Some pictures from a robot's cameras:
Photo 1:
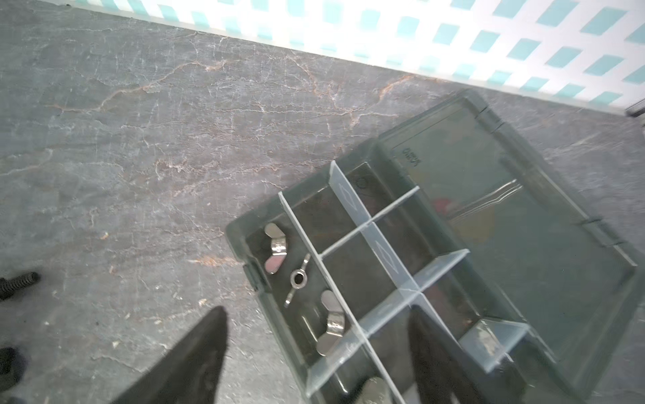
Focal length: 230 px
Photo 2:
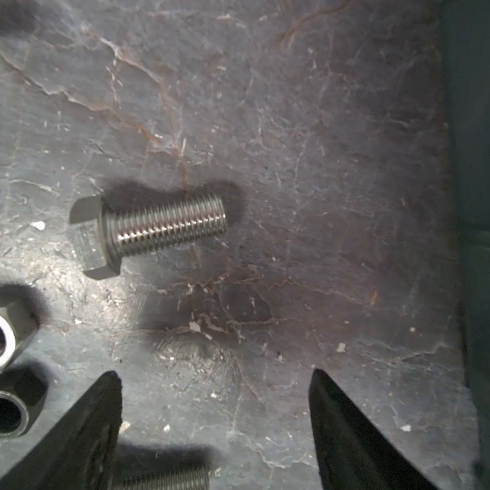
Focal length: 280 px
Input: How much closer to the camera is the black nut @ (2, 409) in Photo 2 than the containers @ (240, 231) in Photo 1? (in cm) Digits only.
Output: 13.7
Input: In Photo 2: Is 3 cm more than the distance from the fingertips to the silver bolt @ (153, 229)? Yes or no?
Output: no
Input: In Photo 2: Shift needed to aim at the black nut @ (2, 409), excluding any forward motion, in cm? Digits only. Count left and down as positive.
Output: (+8.4, +2.0)
